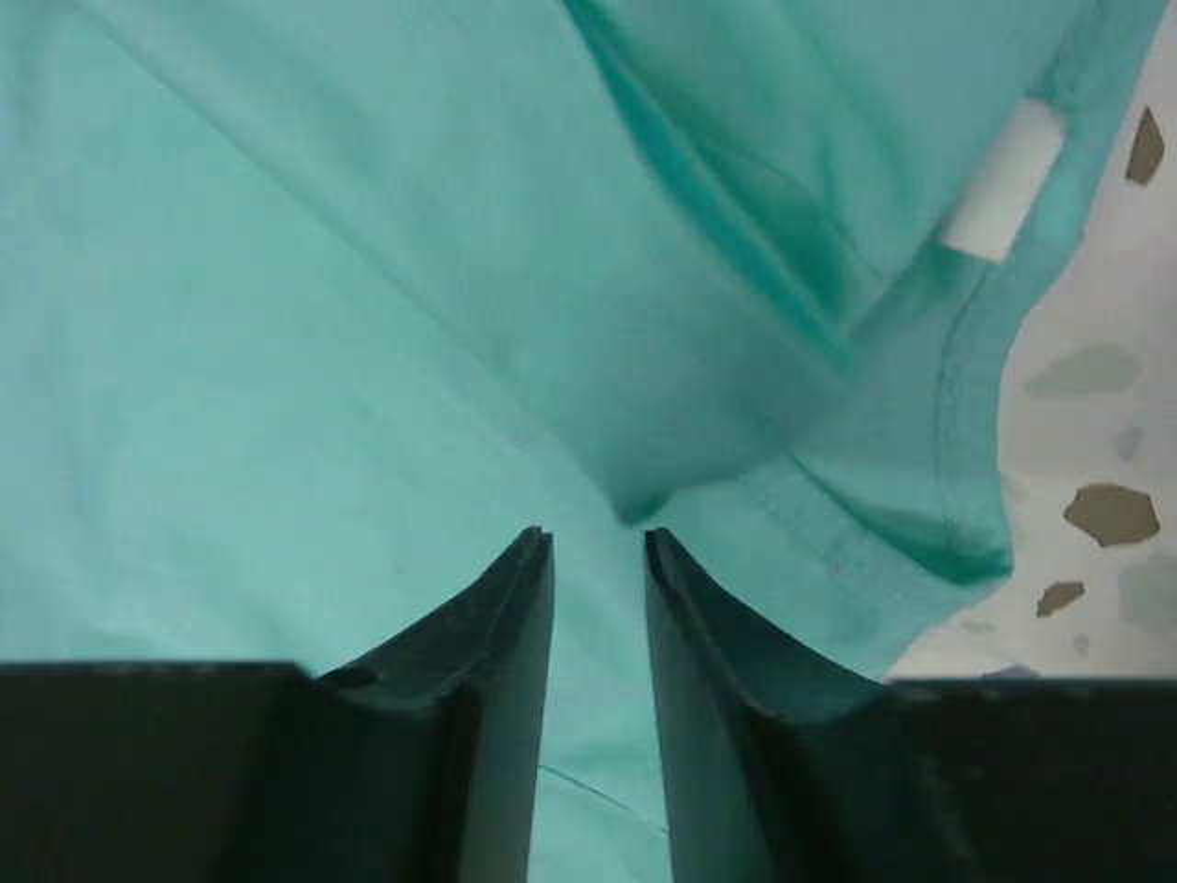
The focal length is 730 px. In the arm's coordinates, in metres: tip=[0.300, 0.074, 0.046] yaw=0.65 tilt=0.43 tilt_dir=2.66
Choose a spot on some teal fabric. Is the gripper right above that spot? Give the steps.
Teal fabric: at (381, 286)
Where the gripper would land: (618, 478)
Gap right in the image ≈ -0.056 m
Gap up in the image ≈ 0.042 m
Image right, in the arm's axes = (cos(yaw), sin(yaw)) = (cos(0.65), sin(0.65)) = (0.796, 0.605)
Image up, in the arm's axes = (-sin(yaw), cos(yaw)) = (-0.605, 0.796)
Move = gap right × image right + gap up × image up = -0.056 × (0.796, 0.605) + 0.042 × (-0.605, 0.796) = (-0.070, 0.000) m
New position = tip + move = (0.300, 0.074) + (-0.070, 0.000) = (0.230, 0.074) m
Length of the move = √((-0.070)² + 0.000²) = 0.070 m
Lined up (within 0.02 m)? 0.070 ≥ 0.02, so no
